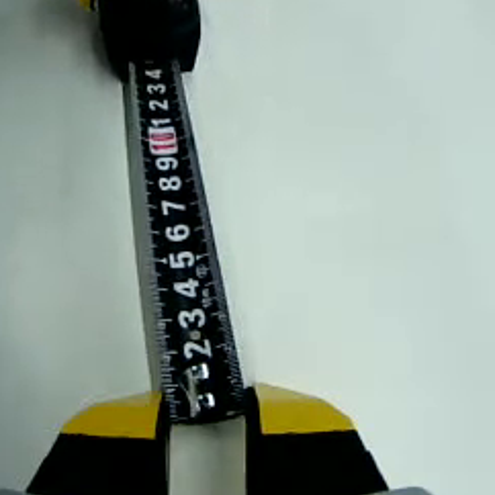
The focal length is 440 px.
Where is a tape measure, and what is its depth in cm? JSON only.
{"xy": [203, 387], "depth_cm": 11.8}
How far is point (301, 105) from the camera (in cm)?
18.9
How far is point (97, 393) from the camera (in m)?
0.127
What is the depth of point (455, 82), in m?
0.198
